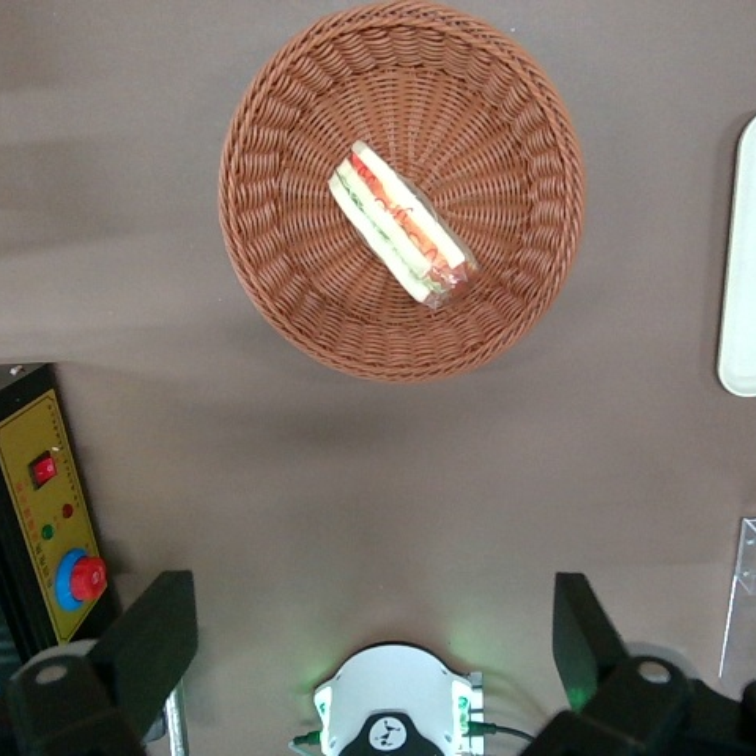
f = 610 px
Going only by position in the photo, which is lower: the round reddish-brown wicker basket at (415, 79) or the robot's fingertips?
The robot's fingertips
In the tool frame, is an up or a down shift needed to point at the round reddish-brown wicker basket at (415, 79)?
Up
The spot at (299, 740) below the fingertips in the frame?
Yes
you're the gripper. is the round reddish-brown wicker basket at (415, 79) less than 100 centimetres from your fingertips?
Yes
